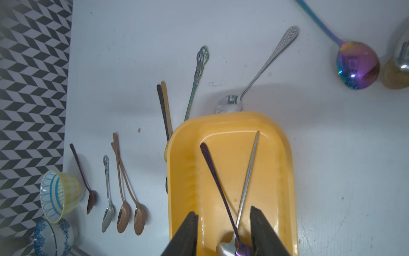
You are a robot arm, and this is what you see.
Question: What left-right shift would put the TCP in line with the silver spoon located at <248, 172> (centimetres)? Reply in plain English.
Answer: The off-center distance of the silver spoon located at <248, 172> from the gripper centerline is 5.2 centimetres right.

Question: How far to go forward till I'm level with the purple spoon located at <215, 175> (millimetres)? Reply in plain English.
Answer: Measured along the approach axis, the fingertips are short of the purple spoon located at <215, 175> by 125 millimetres.

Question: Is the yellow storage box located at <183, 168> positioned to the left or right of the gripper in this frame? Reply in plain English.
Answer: From the hand's current position, the yellow storage box located at <183, 168> is to the left.

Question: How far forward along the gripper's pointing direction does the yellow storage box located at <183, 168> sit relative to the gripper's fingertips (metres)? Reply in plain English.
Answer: The axial distance from the jaws to the yellow storage box located at <183, 168> is 0.120 metres.

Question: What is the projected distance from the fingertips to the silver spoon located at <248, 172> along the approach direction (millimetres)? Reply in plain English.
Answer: The fingertips would draw even with the silver spoon located at <248, 172> after a forward move of 113 millimetres.

